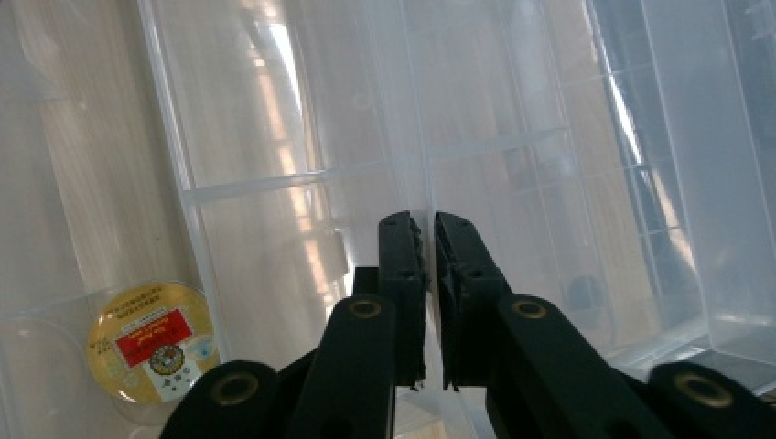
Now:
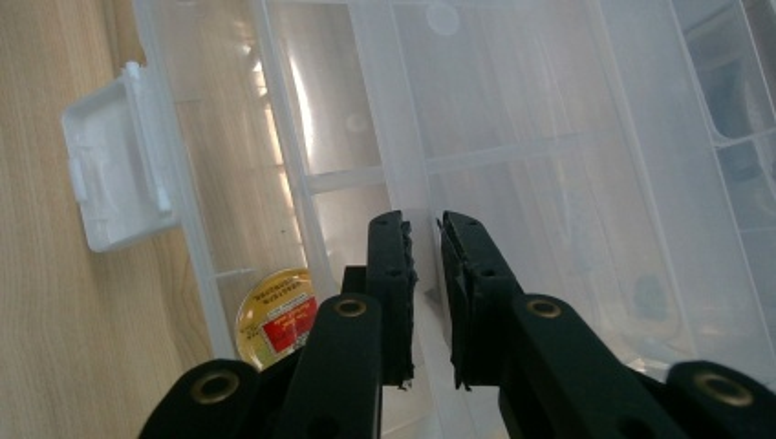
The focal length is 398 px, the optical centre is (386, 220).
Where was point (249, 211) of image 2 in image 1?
[121, 217]
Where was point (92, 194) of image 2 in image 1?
out of view
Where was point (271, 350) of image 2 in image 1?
[125, 364]
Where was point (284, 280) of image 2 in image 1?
[141, 294]
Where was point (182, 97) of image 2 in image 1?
[41, 96]
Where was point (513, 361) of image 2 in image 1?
on the gripper
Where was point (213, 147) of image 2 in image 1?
[79, 150]
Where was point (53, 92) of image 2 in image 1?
out of view
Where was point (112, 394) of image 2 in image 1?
out of view
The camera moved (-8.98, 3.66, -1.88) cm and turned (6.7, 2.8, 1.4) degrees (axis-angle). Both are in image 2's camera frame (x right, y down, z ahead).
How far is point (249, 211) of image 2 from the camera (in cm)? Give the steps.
In image 1: (121, 217)
Lens distortion: small
Corrected for the turn = (121, 217) rotated by (-6.7, -2.8, -1.4) degrees = (91, 271)
Parallax in x = 91 - 249 = -158 px
Pixels from centre = 91 - 386 = -295 px
Depth = (focal length * move right - pixels from centre * move ahead) / parallax = (398 * (-8.98) - (-295) * (-1.88)) / (-158) = (-3574.04 - 554.6) / (-158) = -4128.64 / (-158) = 26.1 cm
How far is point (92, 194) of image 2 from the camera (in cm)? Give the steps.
In image 1: out of view, so can't triangulate
Depth by eye: about 17.5 cm
